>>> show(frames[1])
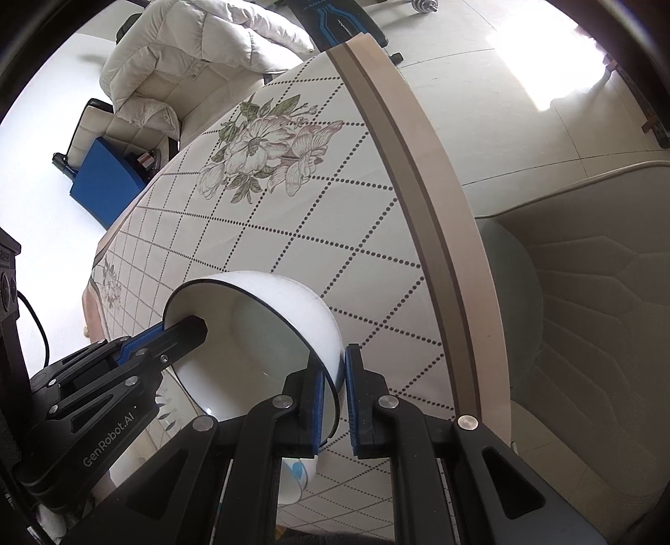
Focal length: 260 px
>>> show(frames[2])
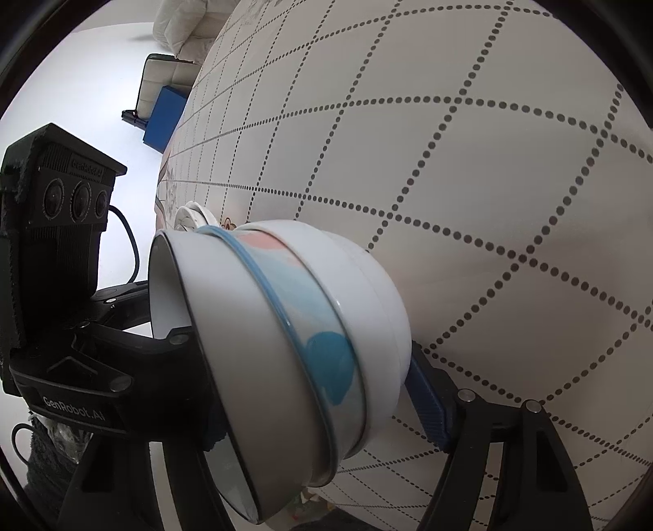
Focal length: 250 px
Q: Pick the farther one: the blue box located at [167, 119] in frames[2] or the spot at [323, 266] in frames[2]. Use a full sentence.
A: The blue box located at [167, 119] in frames[2] is the more distant one.
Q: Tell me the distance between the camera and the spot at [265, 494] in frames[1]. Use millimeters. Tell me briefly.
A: About 43 mm from the camera.
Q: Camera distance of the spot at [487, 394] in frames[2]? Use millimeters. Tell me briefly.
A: Maybe 87 mm.
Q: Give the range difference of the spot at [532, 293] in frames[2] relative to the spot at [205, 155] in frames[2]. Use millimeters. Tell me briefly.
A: Roughly -198 mm.
